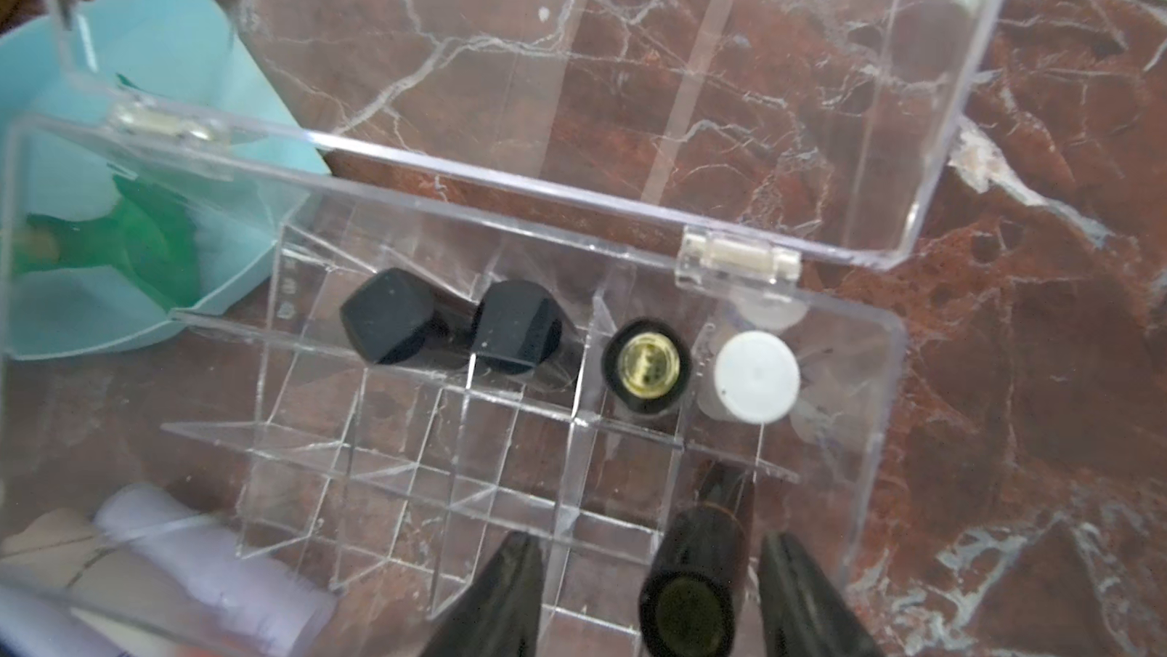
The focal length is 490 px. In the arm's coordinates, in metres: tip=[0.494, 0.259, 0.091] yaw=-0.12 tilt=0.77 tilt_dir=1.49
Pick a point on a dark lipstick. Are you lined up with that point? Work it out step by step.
Dark lipstick: at (688, 602)
Where the gripper would land, going straight down: (650, 550)
Gap right in the picture ≈ 0.008 m
Gap up in the picture ≈ -0.007 m
Picture right, in the arm's axes = (cos(yaw), sin(yaw)) = (cos(-0.12), sin(-0.12)) = (0.993, -0.120)
Picture up, in the arm's axes = (-sin(yaw), cos(yaw)) = (0.120, 0.993)
Move = gap right × picture right + gap up × picture up = 0.008 × (0.993, -0.120) + (-0.007) × (0.120, 0.993) = (0.007, -0.008) m
Goal = tip + move = (0.494, 0.259) + (0.007, -0.008) = (0.501, 0.251) m
Length of the move = √(0.007² + (-0.008)²) = 0.011 m
Lined up (within 0.02 m)? 0.011 < 0.02, so yes
